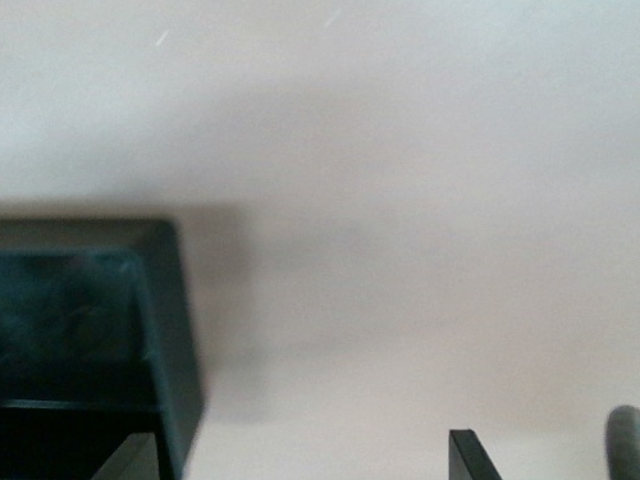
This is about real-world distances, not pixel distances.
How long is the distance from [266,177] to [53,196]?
0.653 ft

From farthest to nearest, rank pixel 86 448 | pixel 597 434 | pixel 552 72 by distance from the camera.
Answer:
pixel 597 434, pixel 86 448, pixel 552 72

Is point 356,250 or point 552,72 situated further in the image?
point 356,250

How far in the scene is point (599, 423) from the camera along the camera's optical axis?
483 mm

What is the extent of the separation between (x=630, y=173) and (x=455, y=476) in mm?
356

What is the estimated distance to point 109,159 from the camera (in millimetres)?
443

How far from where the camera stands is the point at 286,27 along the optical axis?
389 mm

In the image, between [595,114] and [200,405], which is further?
[200,405]

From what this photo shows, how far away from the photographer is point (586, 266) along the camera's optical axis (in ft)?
1.41

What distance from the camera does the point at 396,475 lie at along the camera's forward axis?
540 millimetres

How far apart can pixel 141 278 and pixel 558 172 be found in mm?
337

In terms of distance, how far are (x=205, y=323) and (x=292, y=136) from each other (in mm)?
207

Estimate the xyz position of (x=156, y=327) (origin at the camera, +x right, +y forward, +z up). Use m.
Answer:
(-0.121, 0.370, -0.065)

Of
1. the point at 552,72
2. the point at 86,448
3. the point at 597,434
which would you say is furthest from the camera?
the point at 597,434

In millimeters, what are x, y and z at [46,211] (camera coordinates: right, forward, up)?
(-252, 463, 26)

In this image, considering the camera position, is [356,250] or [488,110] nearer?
[488,110]

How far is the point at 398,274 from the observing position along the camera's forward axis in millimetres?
453

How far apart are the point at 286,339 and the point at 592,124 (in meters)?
0.33

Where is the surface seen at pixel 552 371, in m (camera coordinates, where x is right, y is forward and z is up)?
(0.227, 0.470, -0.129)

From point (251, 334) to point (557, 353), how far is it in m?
0.30

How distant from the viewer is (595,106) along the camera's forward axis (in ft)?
1.25

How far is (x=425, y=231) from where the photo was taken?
0.43 m

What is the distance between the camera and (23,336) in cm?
47.2
